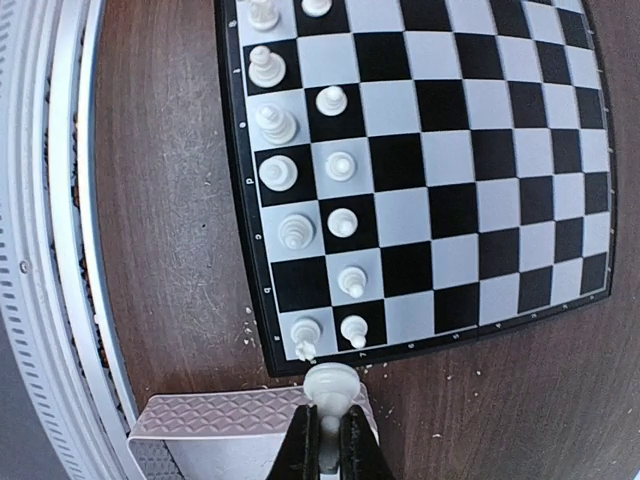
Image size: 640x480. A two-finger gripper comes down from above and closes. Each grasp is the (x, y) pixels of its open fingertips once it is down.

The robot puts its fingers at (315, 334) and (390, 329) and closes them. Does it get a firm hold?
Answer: Yes

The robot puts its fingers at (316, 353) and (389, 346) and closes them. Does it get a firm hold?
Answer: No

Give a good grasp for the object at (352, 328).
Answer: [[304, 341], [402, 321]]

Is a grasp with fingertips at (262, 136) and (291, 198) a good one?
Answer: No

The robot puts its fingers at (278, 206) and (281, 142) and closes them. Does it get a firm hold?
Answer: No

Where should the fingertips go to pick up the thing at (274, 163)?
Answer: [[245, 191], [312, 154]]

